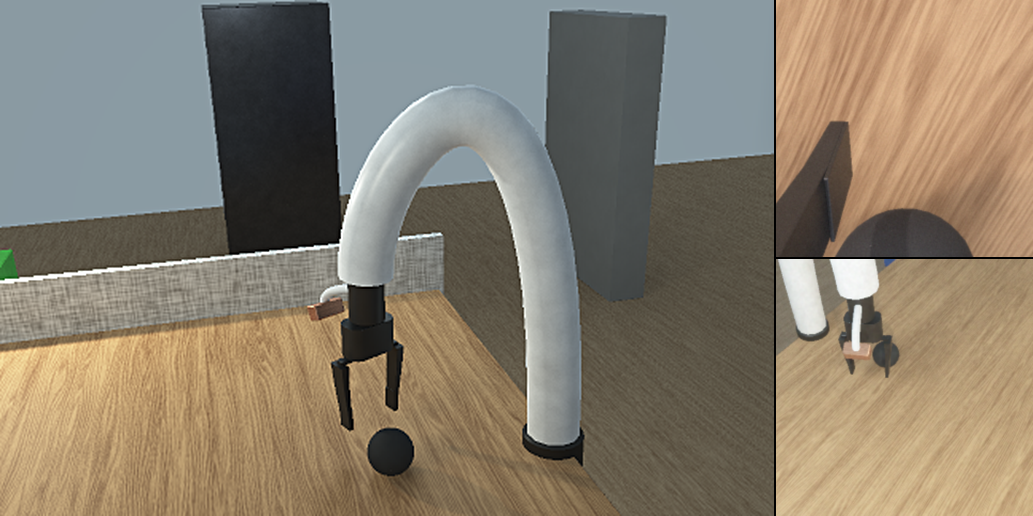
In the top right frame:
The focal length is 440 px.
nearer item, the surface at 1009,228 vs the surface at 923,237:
The surface at 923,237
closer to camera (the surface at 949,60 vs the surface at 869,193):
The surface at 949,60
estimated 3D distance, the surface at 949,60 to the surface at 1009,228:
3.8in
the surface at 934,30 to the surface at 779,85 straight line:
2.9in
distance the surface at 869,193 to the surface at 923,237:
1.9in
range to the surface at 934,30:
7.3in
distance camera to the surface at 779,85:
7.9in
